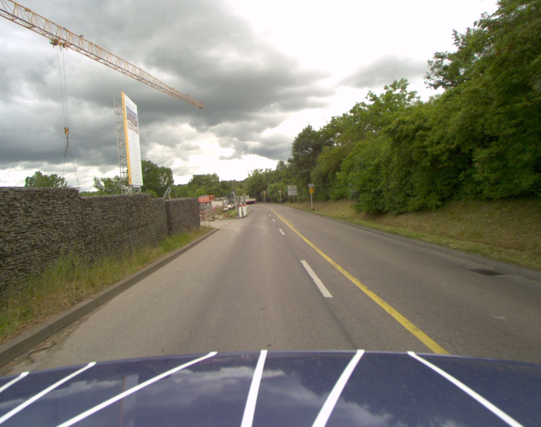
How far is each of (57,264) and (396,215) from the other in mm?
13558

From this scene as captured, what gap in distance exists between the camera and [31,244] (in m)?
4.65

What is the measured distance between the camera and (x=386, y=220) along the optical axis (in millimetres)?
15156

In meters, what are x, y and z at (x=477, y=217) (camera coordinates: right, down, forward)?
(6.84, 0.13, 9.63)

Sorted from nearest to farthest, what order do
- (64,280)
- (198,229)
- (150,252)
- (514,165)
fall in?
(64,280), (514,165), (150,252), (198,229)

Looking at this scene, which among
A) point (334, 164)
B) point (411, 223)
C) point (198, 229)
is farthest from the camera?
point (334, 164)

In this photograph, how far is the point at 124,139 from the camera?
54.6 feet

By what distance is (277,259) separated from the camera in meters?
8.58

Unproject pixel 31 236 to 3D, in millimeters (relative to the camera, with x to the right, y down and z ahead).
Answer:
(-3954, 380, 4661)

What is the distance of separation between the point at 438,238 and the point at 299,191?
44.2 metres

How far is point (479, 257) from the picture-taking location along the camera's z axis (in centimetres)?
689

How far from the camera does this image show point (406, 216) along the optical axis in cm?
1373

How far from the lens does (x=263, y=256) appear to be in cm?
915

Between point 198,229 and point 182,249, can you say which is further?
point 198,229

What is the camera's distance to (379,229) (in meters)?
13.8

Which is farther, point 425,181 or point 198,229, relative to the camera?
point 198,229

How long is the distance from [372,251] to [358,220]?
9.75 meters

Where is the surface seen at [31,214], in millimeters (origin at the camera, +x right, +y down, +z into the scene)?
(-3975, 25, 4677)

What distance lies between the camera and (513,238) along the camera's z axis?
766cm

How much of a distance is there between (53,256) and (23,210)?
1018mm

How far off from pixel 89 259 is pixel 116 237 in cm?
122

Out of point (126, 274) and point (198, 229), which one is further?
point (198, 229)

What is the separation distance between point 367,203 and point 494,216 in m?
6.79
